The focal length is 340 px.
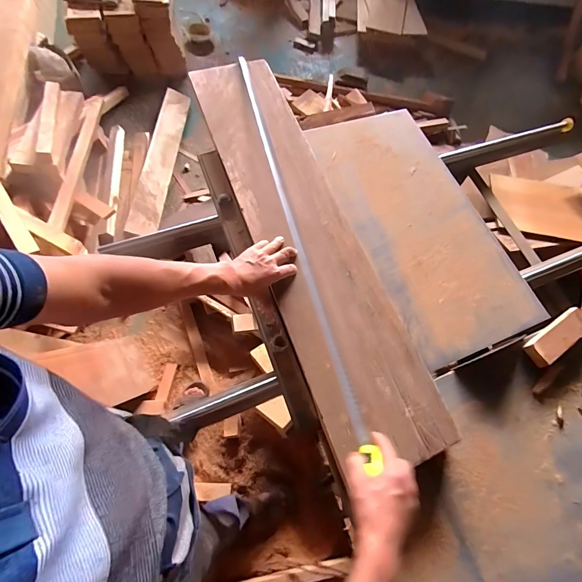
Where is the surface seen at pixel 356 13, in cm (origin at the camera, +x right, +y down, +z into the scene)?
(43.4, -181.8, 210.4)

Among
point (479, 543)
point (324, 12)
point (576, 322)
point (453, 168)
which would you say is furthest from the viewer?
point (324, 12)

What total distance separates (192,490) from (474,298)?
2.208ft

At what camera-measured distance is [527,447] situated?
0.632 metres

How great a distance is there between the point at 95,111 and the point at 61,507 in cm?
176.9

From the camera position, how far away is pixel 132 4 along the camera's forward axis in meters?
1.671

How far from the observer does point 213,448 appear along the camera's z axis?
1.265 metres

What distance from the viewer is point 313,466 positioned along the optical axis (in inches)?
47.92

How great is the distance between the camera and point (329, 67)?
197.8 centimetres

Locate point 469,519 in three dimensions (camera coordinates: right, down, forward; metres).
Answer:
(0.324, 0.411, 0.594)

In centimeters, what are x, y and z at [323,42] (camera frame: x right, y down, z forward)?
(21.3, -158.9, 208.4)

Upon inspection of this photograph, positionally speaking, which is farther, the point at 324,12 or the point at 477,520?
the point at 324,12

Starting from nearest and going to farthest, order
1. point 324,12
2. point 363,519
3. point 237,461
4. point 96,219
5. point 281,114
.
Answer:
point 363,519, point 281,114, point 237,461, point 96,219, point 324,12

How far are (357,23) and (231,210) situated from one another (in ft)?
6.540

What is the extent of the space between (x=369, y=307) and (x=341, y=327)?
71mm

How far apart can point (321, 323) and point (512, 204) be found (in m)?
1.310

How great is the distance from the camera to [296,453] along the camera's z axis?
1237 mm

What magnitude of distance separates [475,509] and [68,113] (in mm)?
1999

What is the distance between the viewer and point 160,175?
156.2 centimetres

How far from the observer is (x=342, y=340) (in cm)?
66.9

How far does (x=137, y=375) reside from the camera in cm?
130.9

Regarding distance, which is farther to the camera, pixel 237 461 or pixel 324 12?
pixel 324 12

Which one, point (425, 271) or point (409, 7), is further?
point (409, 7)
